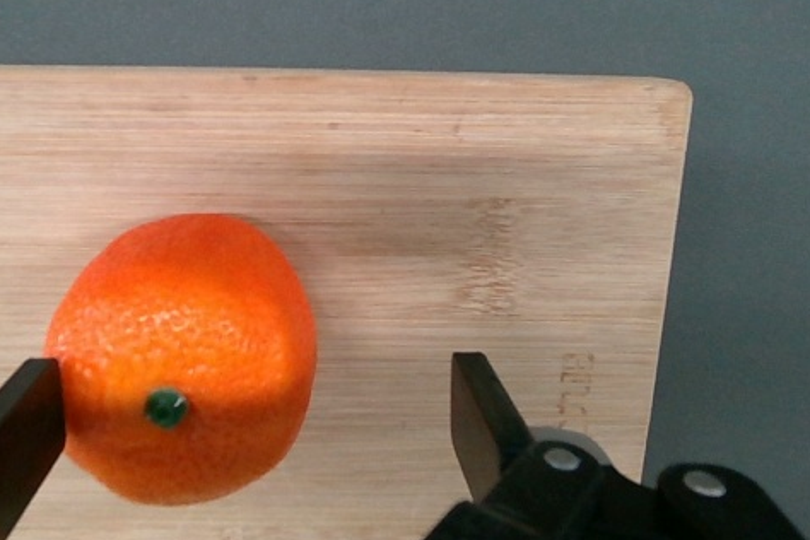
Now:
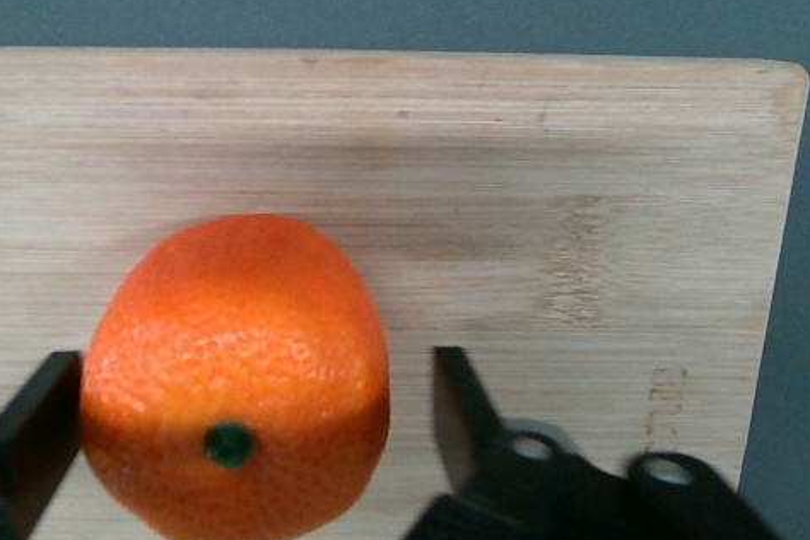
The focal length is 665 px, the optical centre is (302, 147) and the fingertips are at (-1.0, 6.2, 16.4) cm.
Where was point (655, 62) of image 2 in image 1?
[556, 80]
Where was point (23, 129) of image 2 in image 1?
out of view
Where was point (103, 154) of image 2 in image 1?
[69, 160]
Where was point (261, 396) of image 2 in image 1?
[191, 364]
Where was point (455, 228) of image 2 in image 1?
[382, 226]
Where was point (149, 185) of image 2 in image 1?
[110, 187]
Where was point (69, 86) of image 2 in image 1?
[38, 100]
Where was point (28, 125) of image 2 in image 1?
[2, 134]
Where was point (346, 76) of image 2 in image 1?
[282, 91]
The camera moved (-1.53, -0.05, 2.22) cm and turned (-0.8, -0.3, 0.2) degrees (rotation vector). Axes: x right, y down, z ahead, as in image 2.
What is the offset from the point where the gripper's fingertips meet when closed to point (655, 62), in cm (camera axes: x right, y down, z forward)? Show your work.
In image 1: (556, 80)
Lens distortion: small
Without the rotation = (556, 80) rotated by (0.8, 0.3, -0.2) degrees = (560, 70)
Parallax in x = 560 - 655 = -95 px
Pixels from centre = 560 - 302 = 258 px
Depth = (focal length * move right - pixels from centre * move ahead) / parallax = (665 * (-1.53) - 258 * 2.22) / (-95) = (-1017.45 - 572.76) / (-95) = -1590.21 / (-95) = 16.7 cm
Right of the camera = (x - centre x) * depth / focal length = (655 - 302) * 16.7 / 665 = 8.9 cm
Down from the camera = (y - centre y) * depth / focal length = (62 - 147) * 16.7 / 665 = -2.1 cm
From the fingertips = (right, down, depth) - fingertips = (8.9, -2.1, 16.7) - (-1.0, 6.2, 16.4) = (9.9, -8.3, 0.3) cm
Would the fingertips close on that exact spot? no
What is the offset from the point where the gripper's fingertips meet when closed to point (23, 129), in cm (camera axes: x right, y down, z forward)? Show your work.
In image 1: out of view, so can't triangulate
Depth: about 17.1 cm
Right of the camera = (x - centre x) * depth / focal length = (23 - 302) * 17.1 / 665 = -7.2 cm
Down from the camera = (y - centre y) * depth / focal length = (129 - 147) * 17.1 / 665 = -0.5 cm
From the fingertips = (right, down, depth) - fingertips = (-7.2, -0.5, 17.1) - (-1.0, 6.2, 16.4) = (-6.2, -6.7, 0.7) cm
Would the fingertips close on that exact spot? no
